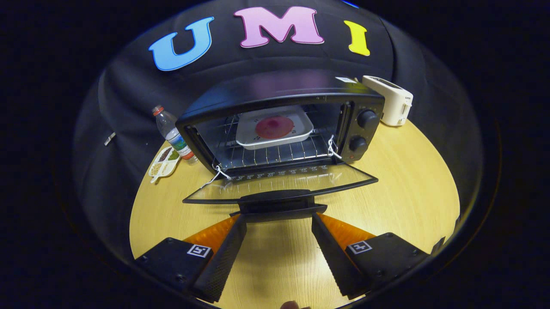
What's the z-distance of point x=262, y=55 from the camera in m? ~0.408 metres
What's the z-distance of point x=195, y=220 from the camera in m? ~0.228 metres
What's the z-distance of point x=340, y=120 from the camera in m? ~0.212 metres
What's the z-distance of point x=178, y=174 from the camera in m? ~0.337 metres
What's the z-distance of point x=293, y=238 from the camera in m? ~0.195 metres
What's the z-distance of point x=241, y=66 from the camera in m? ~0.438 metres
